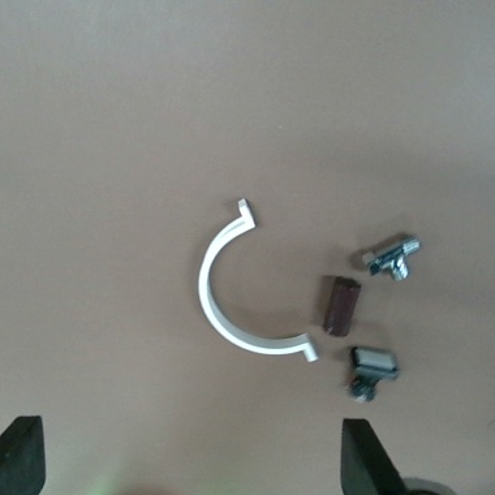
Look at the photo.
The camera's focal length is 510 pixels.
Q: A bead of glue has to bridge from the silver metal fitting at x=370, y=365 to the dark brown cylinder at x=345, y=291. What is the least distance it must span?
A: 1.2 inches
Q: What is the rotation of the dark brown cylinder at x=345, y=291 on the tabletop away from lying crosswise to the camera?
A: 81 deg
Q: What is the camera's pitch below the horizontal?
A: 71 deg
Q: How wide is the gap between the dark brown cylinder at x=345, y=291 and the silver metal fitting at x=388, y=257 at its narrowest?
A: 0.7 inches
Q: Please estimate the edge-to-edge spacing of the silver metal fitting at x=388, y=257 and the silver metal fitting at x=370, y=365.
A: 3.6 inches
